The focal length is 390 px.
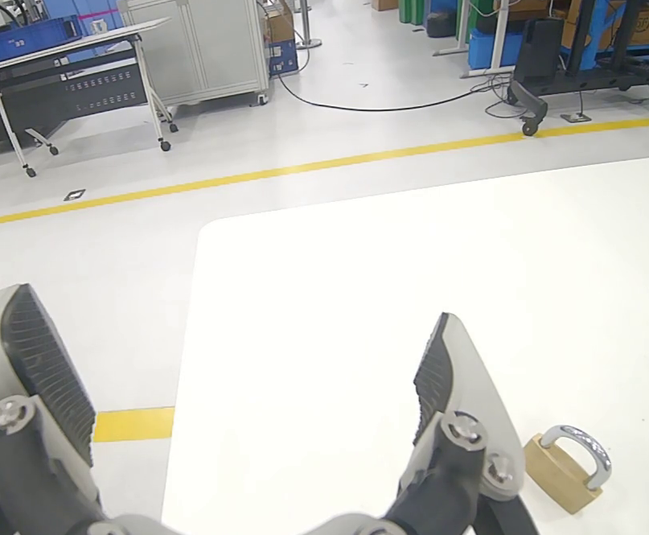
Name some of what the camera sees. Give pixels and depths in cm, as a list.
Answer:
- padlock (568, 471): 24.0 cm

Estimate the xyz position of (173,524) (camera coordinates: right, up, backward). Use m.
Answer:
(-0.102, -0.179, -0.237)

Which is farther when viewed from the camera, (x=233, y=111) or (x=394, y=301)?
(x=233, y=111)

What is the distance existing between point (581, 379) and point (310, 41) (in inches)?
184.68

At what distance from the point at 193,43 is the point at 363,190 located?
1.87m

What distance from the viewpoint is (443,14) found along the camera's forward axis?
13.560 feet

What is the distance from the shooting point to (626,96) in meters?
2.56

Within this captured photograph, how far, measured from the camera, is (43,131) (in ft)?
10.20

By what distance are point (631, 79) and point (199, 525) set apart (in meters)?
3.05

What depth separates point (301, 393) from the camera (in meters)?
0.32

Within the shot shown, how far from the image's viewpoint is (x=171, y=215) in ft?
6.32

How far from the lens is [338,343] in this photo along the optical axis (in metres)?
0.35

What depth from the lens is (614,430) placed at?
0.29 meters

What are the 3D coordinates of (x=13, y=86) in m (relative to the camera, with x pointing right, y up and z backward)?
(-2.085, 1.253, -2.310)

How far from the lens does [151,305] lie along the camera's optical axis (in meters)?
1.44

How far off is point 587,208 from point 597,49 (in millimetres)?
2947

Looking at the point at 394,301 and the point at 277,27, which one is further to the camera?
the point at 277,27

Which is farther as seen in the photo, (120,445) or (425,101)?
(425,101)
